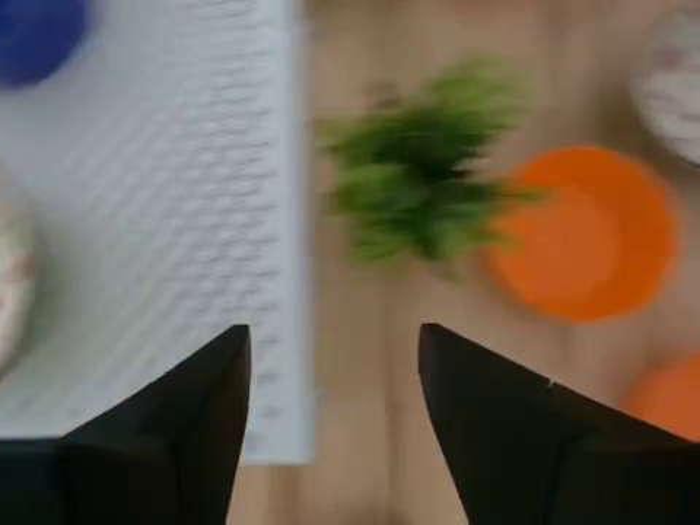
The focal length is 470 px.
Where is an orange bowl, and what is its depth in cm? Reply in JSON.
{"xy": [585, 257], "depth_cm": 35.0}
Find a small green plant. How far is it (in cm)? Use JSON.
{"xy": [410, 197], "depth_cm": 24.1}
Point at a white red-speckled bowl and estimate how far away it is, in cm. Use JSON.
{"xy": [694, 82], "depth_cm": 35.9}
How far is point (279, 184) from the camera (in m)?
0.23
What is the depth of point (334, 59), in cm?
39.7
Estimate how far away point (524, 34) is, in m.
0.38
